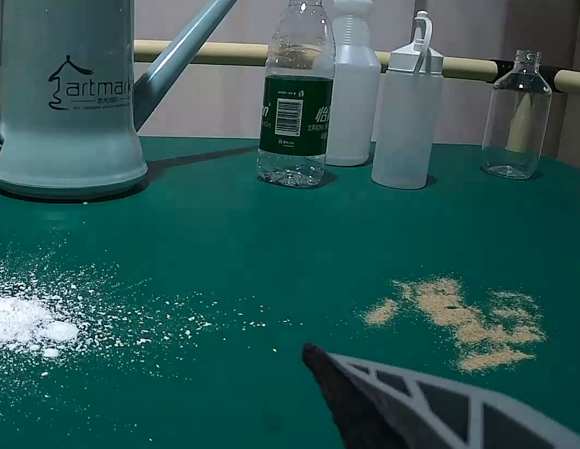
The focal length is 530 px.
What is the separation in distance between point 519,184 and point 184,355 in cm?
49.2

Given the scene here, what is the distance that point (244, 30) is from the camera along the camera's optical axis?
1.508m

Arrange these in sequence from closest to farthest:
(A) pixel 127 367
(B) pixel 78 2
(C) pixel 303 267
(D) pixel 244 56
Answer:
(A) pixel 127 367, (C) pixel 303 267, (B) pixel 78 2, (D) pixel 244 56

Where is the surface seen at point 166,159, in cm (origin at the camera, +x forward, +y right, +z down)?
(55.8, -12.6, -7.0)

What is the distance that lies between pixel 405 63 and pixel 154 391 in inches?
15.98

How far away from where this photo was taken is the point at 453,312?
11.62 inches

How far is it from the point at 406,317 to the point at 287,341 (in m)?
0.071

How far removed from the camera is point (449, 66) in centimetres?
73.7

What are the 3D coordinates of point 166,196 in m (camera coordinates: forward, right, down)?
(0.434, -0.098, -0.024)

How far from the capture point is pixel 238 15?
60.55 inches

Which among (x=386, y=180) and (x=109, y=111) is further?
(x=386, y=180)

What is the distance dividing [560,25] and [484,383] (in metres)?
2.170

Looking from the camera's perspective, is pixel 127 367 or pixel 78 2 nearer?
pixel 127 367

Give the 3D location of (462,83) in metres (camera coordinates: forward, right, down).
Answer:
(1.975, 0.615, -0.493)

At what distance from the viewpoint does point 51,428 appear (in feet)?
0.540

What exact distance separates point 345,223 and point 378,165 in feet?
0.465

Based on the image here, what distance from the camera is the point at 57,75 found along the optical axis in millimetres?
365

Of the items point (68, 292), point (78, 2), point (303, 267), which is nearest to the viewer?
point (68, 292)

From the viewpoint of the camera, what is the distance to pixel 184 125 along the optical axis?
166.3cm

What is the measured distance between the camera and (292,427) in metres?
0.190

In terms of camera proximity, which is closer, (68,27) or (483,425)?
(483,425)

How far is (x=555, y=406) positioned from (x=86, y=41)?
360mm

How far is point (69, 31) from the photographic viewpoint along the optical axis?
36.0 centimetres
